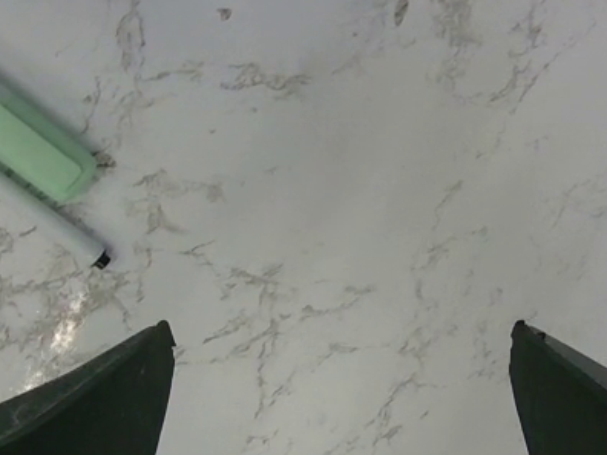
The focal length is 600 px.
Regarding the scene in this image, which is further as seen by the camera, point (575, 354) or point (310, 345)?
point (310, 345)

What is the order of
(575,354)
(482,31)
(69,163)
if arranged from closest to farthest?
(575,354) < (69,163) < (482,31)

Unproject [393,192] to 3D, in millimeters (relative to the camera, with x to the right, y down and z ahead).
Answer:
(45, -18, 302)

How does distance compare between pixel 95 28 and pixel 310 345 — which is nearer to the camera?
pixel 95 28

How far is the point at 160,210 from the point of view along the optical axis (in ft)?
0.903

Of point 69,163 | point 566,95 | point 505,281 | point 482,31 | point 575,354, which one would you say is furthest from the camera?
point 505,281

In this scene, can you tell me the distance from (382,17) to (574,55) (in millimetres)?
110

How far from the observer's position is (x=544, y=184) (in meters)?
0.324

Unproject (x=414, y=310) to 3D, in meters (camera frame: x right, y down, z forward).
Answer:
(0.061, 0.045, 0.323)

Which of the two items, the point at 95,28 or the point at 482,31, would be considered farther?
the point at 482,31

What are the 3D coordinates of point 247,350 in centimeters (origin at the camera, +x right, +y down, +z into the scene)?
(-2.8, 6.2, 30.4)

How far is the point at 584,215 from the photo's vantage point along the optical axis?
336 mm

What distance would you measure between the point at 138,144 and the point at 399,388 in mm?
191

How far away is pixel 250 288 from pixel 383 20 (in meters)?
0.141

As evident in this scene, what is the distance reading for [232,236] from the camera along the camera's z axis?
286 millimetres

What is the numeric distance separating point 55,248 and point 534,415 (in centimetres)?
21.5

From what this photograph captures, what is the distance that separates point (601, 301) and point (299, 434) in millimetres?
201

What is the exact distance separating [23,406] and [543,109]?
11.37 inches

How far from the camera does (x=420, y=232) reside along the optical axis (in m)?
0.311

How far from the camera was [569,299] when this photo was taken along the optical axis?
349 millimetres

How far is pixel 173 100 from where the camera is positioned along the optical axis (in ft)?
0.867

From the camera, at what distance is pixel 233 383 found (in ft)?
1.005

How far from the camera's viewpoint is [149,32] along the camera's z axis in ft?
0.838
